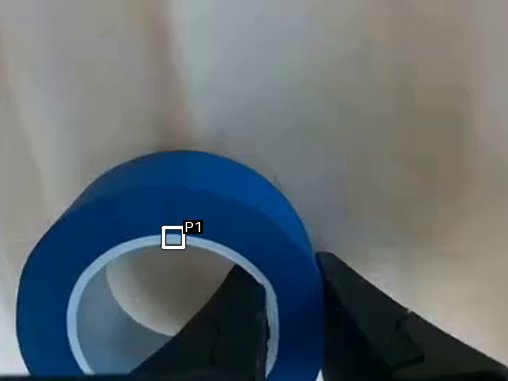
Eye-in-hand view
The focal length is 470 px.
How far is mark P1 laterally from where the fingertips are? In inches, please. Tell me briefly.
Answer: Estimate: 1.0 inches left.
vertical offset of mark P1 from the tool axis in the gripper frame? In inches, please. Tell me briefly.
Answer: You need 0.8 inches up.
